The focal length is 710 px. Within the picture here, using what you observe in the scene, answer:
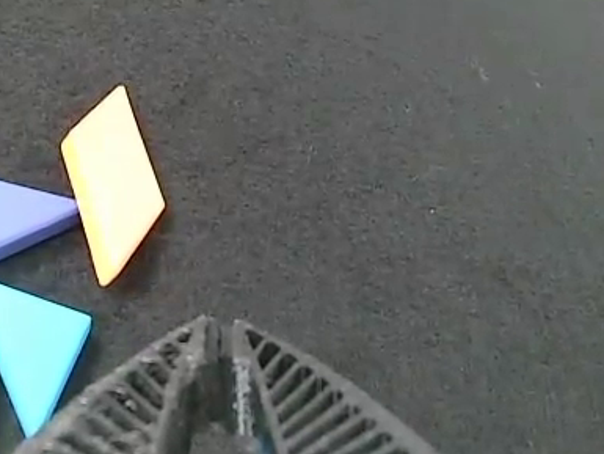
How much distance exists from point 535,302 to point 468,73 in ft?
0.331

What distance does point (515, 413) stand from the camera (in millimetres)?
218

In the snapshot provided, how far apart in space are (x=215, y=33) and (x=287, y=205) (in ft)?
0.242

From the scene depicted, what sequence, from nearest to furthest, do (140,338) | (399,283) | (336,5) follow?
(140,338), (399,283), (336,5)

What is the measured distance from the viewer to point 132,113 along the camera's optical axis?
225 mm

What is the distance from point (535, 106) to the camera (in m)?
0.294

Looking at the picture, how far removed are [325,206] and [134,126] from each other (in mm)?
66

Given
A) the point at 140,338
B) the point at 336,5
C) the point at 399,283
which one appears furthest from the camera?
the point at 336,5

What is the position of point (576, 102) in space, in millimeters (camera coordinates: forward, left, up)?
(304, -115, 52)

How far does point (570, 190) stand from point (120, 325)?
0.178 m

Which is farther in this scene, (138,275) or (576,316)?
(576,316)

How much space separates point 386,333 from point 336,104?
0.088 metres

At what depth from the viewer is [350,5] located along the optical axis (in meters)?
0.289

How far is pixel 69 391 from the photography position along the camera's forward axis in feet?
0.591

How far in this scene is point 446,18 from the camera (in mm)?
305

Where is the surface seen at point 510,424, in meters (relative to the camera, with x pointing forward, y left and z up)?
(0.216, -0.062, -0.059)

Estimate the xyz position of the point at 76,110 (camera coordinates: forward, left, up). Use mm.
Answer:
(220, 71, 36)

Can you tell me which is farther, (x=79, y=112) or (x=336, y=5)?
(x=336, y=5)

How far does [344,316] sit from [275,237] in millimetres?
32

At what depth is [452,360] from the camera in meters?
0.220

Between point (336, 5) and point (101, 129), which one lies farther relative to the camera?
point (336, 5)

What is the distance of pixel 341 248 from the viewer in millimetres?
226

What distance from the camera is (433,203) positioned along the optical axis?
0.817 ft
